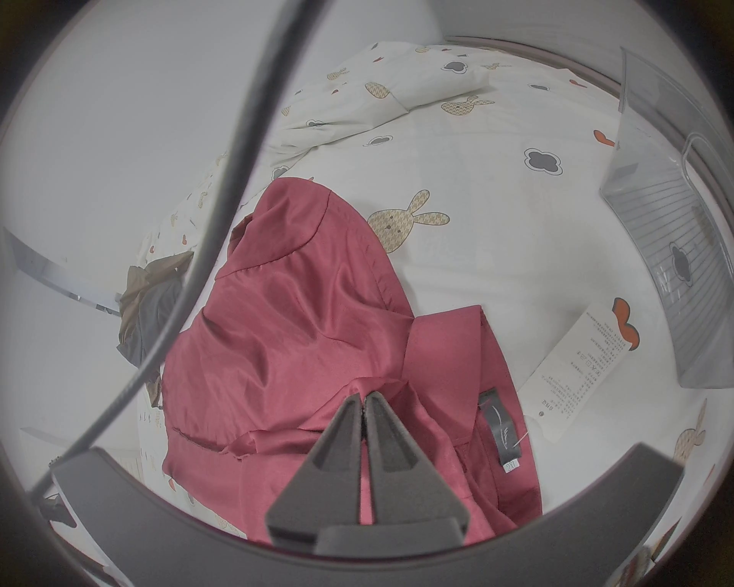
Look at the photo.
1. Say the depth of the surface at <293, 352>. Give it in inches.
7.6 inches
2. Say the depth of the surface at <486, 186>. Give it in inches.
6.6 inches
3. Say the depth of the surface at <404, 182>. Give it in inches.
8.5 inches
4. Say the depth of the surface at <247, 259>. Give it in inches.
7.0 inches
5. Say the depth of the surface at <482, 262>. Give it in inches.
5.9 inches
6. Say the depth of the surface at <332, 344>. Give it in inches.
7.1 inches
